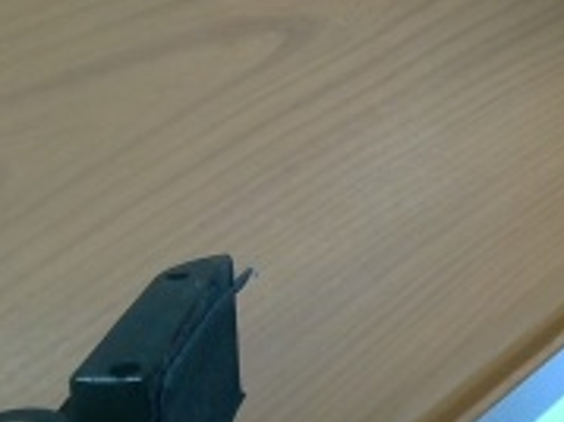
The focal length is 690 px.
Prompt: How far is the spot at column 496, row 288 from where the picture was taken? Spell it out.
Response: one hundred sixty-seven millimetres

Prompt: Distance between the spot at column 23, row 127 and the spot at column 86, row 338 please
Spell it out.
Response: sixty-five millimetres

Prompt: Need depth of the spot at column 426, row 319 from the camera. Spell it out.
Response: one hundred sixty-two millimetres

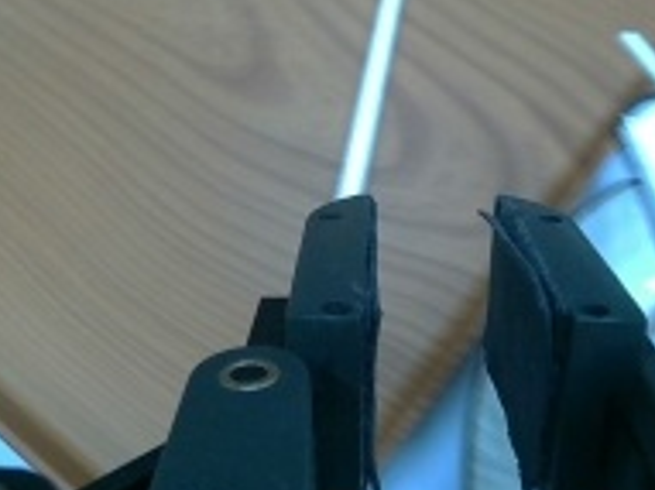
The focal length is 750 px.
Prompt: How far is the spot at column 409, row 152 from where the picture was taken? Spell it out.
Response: two hundred nineteen millimetres

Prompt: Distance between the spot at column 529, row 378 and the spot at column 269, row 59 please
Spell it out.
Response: one hundred seventy-one millimetres

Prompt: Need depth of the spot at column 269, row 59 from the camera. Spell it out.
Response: two hundred thirty-two millimetres

